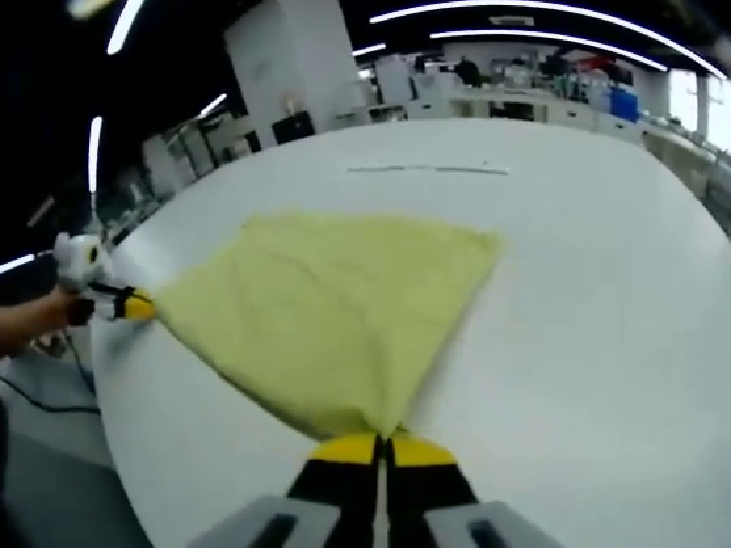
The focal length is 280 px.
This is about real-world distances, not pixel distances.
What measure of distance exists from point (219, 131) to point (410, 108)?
13.378 feet

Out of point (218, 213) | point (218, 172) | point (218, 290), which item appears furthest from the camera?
point (218, 172)

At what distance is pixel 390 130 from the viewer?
31.06 inches

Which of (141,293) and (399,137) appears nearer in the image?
(141,293)

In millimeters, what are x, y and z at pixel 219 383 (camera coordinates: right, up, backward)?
(-114, -81, -181)

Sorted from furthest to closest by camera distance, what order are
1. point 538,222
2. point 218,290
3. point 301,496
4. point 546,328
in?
1. point 218,290
2. point 538,222
3. point 546,328
4. point 301,496

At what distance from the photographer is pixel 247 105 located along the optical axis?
257.8 centimetres

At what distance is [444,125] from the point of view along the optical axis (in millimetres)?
725

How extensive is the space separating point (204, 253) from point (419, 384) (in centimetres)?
41.1

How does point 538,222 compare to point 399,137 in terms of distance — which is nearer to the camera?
point 538,222

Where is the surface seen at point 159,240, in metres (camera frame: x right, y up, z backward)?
(-0.610, 0.119, -0.651)

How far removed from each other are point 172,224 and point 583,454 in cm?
101.7

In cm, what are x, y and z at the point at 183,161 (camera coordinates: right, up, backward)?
(-347.0, 225.1, -413.7)

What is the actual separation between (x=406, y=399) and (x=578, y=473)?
99mm

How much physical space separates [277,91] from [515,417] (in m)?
3.172

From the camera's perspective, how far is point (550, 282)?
16.9cm

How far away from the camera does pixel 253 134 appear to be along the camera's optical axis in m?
2.783

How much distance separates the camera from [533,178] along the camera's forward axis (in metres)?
0.321

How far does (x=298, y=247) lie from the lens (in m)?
0.295

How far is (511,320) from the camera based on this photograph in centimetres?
15.4

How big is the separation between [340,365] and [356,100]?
2.747 m

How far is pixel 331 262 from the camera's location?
0.766ft
